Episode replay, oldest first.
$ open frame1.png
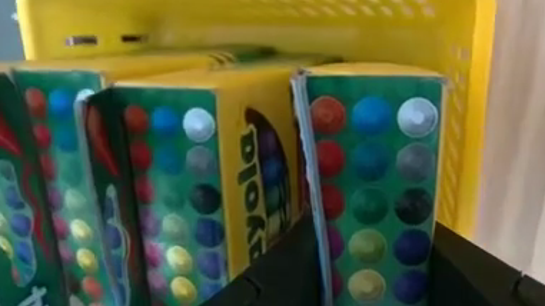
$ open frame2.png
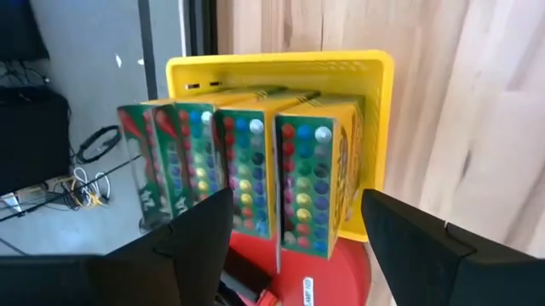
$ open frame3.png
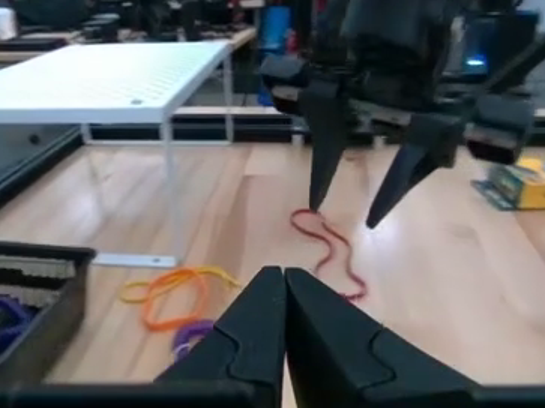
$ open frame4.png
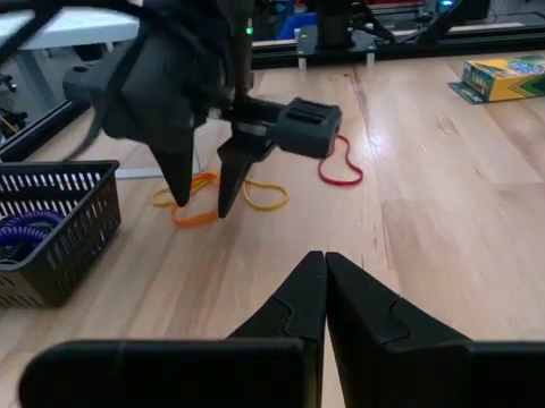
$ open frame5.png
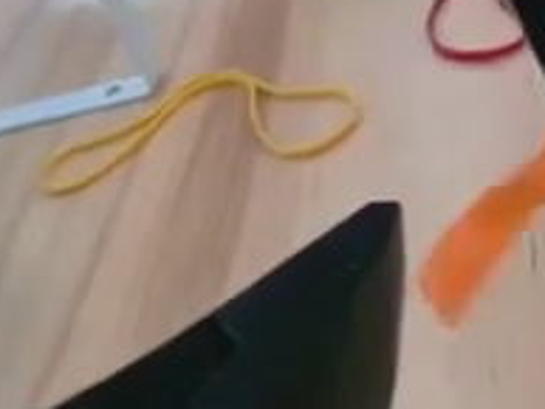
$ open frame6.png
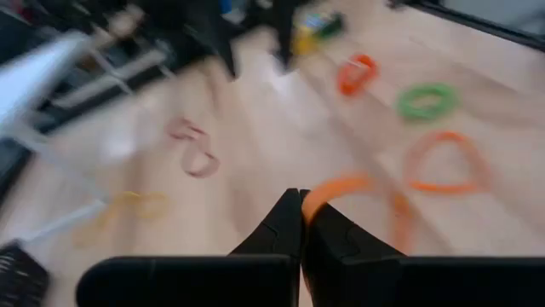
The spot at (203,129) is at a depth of 38.6 centimetres.
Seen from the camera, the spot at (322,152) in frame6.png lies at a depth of 27.7 centimetres.
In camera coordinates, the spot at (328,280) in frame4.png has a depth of 8.6 centimetres.
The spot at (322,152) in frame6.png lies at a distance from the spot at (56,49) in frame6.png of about 48.3 centimetres.
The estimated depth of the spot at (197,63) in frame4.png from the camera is 19.0 centimetres.
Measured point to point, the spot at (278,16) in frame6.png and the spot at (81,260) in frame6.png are 31.9 centimetres apart.
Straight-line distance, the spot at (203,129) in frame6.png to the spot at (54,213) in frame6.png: 23.6 centimetres.
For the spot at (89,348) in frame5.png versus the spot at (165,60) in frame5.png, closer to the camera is the spot at (89,348) in frame5.png.
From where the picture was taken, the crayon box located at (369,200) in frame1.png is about 8.3 centimetres away.
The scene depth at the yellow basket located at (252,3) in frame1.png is 14.9 centimetres.
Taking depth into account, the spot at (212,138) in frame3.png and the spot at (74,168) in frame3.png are 19.6 centimetres apart.
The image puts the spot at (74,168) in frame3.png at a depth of 60.6 centimetres.
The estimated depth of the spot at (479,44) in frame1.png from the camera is 11.0 centimetres.
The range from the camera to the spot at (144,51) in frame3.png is 56.6 centimetres.
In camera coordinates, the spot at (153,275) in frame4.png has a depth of 25.7 centimetres.
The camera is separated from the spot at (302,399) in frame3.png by 8.6 centimetres.
